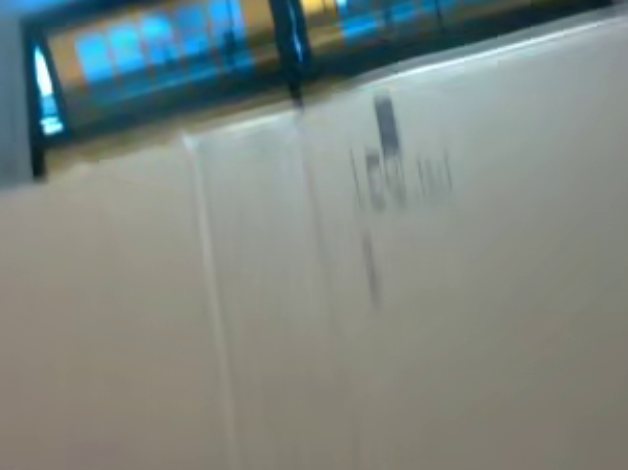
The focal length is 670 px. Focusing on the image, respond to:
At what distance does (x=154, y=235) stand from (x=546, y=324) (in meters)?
0.465

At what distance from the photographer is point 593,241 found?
66.2 cm

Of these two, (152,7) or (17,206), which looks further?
(152,7)

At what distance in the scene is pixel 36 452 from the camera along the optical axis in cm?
81.6

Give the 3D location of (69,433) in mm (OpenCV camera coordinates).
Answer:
(-296, 241, 807)

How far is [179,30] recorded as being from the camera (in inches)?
124.92

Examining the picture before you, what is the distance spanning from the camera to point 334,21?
302.8 centimetres

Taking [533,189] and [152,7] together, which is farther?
[152,7]

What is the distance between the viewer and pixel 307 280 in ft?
2.473

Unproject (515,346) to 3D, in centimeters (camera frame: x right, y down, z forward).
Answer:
(20.3, 11.3, 66.8)

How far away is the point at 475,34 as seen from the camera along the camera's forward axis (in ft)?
9.343

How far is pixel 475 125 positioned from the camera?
0.722 metres

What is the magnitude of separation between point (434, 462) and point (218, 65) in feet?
8.827

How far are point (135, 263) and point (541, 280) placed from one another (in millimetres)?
473

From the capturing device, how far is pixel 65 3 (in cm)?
329.6

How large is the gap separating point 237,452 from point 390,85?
1.459 ft

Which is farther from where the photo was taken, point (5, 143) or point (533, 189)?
point (5, 143)
